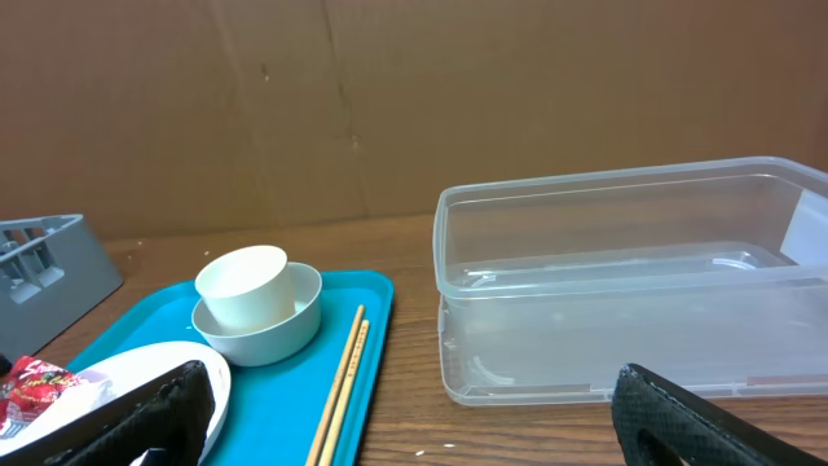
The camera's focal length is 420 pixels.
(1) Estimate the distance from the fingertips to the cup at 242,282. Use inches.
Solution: 12.1 in.
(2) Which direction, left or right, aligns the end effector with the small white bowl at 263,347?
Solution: Left.
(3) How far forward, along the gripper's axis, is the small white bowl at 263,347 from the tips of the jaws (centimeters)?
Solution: 21.5 cm.
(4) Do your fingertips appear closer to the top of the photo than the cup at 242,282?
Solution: No.
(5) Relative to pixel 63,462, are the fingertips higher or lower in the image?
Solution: Higher.
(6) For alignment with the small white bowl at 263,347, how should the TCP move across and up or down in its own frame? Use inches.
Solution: Left: 5.1 in and down: 6.7 in.
